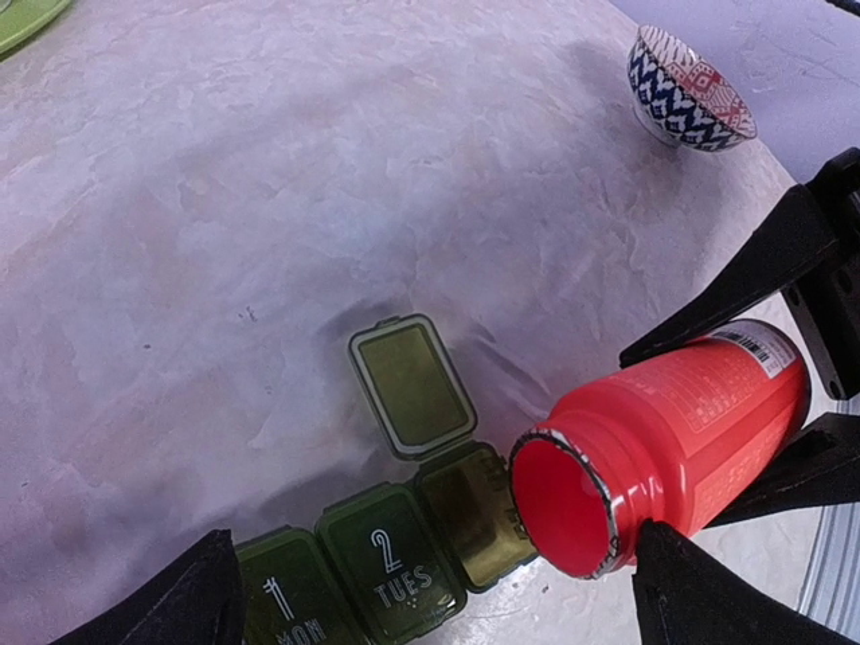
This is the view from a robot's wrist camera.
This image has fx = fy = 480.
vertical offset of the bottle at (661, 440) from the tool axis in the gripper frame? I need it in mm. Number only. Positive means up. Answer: 22
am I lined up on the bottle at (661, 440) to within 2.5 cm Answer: no
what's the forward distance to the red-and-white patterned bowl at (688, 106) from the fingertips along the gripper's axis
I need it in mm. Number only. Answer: 224
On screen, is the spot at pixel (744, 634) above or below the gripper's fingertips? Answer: below
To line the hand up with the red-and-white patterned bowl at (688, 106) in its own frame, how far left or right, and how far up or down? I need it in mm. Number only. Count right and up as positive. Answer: [164, 101]
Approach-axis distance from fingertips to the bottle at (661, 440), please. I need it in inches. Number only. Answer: 0.4
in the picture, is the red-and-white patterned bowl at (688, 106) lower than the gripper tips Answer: no
